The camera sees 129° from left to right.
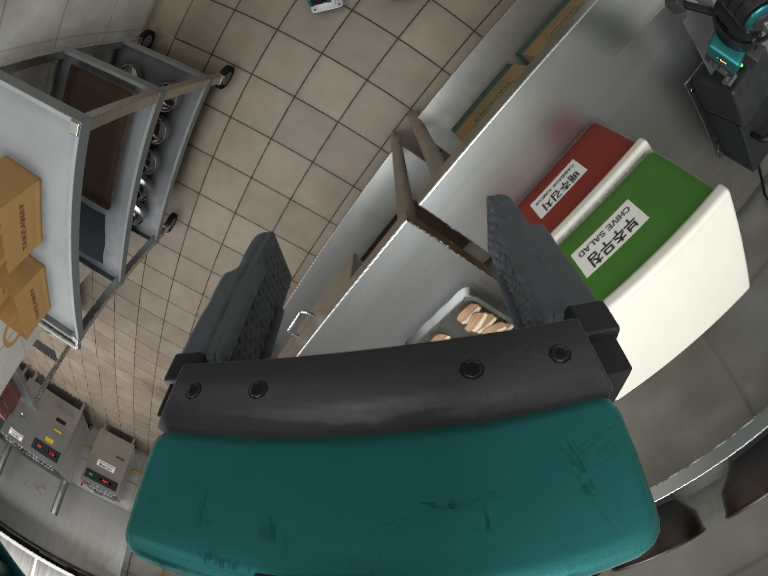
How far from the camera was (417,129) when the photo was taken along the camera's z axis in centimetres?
88.0

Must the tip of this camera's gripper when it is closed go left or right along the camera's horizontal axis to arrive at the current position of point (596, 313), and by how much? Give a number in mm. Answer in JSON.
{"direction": "right", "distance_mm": 54}

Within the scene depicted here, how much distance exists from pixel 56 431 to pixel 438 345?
456.9cm

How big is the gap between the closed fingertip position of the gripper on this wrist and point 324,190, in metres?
1.321

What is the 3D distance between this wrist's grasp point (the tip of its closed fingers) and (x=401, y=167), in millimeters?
765

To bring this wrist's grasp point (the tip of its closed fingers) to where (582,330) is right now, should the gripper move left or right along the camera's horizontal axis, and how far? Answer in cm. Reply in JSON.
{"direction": "right", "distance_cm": 4.2}

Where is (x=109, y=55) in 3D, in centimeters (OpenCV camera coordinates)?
(-104.5, -88.5, 77.9)

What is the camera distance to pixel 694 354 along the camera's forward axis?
51.0 centimetres

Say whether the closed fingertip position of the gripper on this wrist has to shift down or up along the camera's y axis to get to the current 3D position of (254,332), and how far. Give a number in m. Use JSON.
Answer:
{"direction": "down", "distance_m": 0.038}

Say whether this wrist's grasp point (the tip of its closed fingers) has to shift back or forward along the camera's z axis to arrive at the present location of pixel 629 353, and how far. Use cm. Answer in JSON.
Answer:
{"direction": "forward", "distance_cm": 17.9}

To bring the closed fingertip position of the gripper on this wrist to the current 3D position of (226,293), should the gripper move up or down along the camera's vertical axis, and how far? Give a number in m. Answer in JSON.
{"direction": "down", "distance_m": 0.024}

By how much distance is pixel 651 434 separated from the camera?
524 millimetres

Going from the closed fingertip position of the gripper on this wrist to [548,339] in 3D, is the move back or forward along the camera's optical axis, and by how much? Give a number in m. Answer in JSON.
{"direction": "back", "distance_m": 0.090}

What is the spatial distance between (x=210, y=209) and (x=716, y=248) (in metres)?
1.690

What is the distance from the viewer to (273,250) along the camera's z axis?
14.4 cm

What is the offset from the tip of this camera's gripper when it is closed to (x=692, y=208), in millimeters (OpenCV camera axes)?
(307, -56, 82)

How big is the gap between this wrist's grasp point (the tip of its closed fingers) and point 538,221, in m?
0.377

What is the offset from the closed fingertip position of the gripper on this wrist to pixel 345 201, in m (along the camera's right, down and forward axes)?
(-0.164, -0.348, 1.271)

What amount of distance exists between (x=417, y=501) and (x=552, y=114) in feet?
1.770

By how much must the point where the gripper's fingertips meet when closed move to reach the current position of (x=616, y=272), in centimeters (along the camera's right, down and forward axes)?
(24.3, 0.6, 14.7)
